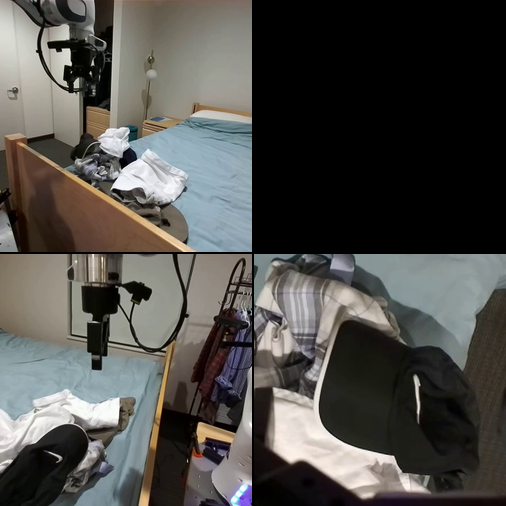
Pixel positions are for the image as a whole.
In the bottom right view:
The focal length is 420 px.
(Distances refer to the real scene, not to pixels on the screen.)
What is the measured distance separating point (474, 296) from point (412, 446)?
9.48 inches

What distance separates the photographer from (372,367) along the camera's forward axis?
0.398 m

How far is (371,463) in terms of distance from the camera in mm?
450

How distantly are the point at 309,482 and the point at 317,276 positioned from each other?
0.411m

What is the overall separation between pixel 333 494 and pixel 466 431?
0.432m

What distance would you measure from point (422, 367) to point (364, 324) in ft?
0.240

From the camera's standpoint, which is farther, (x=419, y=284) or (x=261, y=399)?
(x=419, y=284)

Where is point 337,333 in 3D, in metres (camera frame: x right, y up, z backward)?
(-0.041, 0.044, -0.396)

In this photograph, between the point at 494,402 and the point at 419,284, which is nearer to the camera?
the point at 419,284

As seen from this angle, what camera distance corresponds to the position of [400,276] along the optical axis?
51.9 centimetres

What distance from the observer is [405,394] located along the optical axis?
0.406 meters

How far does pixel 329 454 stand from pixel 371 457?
0.051m

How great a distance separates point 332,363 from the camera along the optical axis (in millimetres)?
385

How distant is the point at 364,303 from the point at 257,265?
0.150m

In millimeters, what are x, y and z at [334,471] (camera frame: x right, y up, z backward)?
(-46, -91, -422)

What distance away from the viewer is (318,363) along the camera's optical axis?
0.428 m

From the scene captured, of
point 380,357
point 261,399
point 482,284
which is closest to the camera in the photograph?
point 261,399

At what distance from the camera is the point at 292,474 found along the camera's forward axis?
0.094 m

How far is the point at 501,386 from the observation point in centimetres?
147.4

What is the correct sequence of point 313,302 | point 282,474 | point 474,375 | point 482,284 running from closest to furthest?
1. point 282,474
2. point 313,302
3. point 482,284
4. point 474,375

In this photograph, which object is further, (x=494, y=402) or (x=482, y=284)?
(x=494, y=402)

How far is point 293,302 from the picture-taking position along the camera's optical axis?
1.434 feet

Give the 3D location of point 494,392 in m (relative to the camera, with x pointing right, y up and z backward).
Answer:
(0.372, -0.039, -1.477)
